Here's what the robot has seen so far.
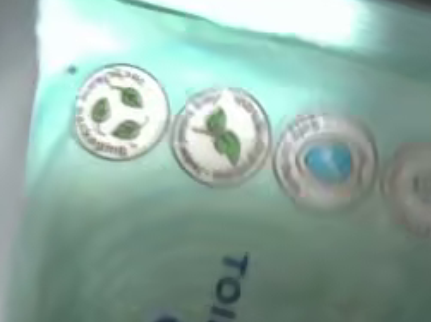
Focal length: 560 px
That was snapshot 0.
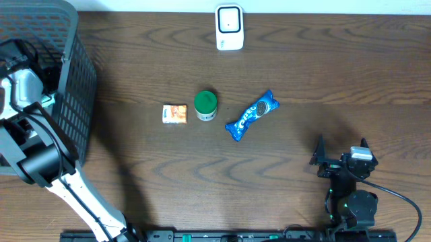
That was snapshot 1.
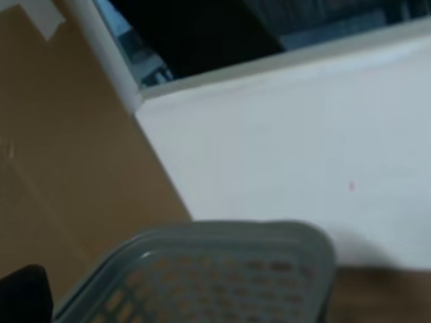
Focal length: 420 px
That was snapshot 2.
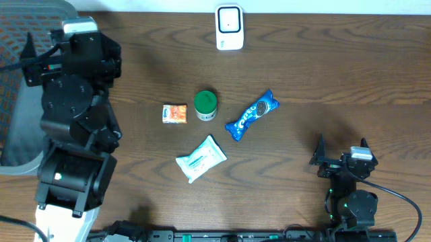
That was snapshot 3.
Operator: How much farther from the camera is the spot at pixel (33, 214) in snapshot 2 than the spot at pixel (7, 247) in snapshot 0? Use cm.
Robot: 48.1 centimeters
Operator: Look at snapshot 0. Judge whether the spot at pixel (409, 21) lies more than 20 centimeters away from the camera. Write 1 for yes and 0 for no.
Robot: 0
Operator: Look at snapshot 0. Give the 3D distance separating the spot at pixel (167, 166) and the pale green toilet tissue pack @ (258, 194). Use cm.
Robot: approximately 1.5 centimeters
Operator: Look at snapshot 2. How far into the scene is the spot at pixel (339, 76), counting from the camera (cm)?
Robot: approximately 52.4 centimeters
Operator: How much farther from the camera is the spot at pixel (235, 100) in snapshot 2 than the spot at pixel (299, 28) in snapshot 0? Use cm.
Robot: 53.8 centimeters
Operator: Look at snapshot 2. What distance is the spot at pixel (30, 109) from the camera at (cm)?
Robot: approximately 58.4 centimeters
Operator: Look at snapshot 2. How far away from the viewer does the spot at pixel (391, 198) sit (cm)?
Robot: approximately 59.0 centimeters
